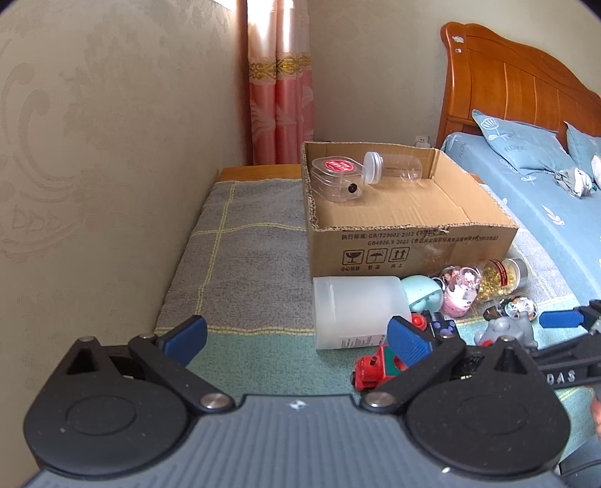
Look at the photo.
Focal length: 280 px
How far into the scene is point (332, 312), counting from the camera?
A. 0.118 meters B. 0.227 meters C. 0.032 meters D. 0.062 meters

B

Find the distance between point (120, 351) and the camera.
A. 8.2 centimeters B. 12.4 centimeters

A

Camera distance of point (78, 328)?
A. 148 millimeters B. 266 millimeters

A

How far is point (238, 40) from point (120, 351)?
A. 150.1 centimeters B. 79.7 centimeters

B

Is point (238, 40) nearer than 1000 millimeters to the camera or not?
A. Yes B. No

A

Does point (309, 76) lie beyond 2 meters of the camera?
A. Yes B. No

B

